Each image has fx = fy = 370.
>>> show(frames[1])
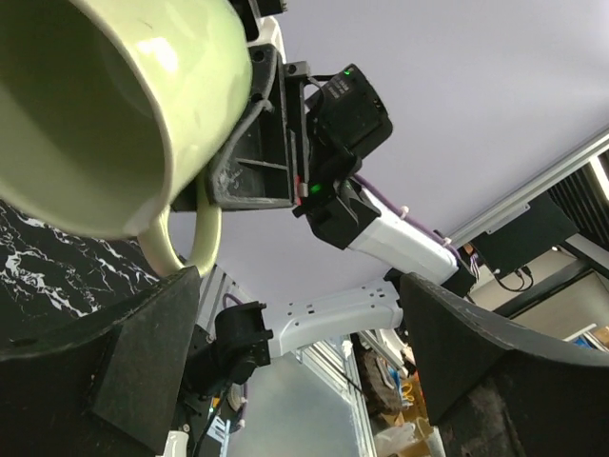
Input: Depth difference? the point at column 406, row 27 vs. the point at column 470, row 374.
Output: 21.5 in
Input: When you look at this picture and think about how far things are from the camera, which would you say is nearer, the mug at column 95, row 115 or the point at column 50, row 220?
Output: the point at column 50, row 220
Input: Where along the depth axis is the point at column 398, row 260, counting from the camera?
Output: 17.7 in
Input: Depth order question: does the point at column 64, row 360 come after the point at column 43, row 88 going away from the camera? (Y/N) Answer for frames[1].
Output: N
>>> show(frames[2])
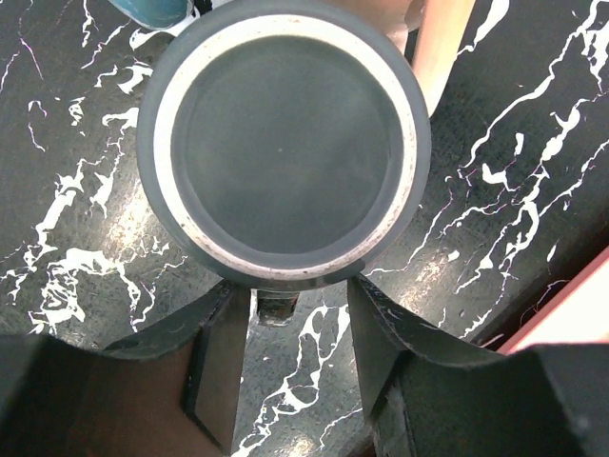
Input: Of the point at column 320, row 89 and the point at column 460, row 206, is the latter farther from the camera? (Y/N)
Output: Y
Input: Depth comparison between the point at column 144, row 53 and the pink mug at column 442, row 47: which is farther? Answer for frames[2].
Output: the point at column 144, row 53
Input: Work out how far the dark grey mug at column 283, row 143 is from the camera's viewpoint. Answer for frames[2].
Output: 3.9 in
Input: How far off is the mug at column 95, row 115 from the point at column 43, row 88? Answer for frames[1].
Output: 0.9 in
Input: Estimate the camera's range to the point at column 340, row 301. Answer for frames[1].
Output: 20.5 in
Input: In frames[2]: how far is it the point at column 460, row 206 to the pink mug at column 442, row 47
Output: 4.2 in
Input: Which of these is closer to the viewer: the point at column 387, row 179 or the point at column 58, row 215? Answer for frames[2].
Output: the point at column 387, row 179
